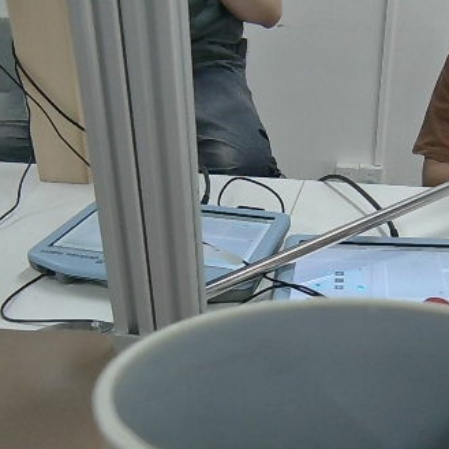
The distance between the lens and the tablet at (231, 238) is 831 mm.
